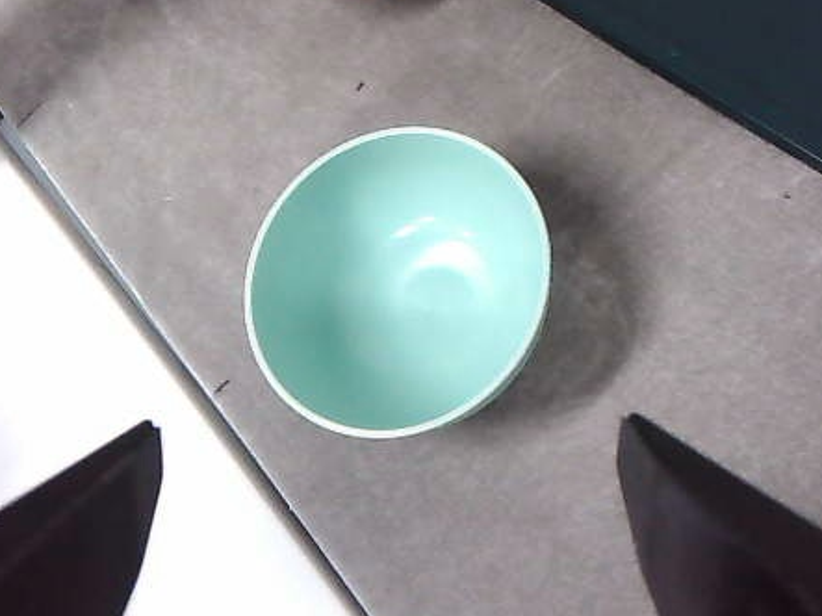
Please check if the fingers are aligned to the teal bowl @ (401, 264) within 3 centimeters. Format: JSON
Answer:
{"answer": false}
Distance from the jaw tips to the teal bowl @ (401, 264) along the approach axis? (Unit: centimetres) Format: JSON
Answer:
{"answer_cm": 23.2}
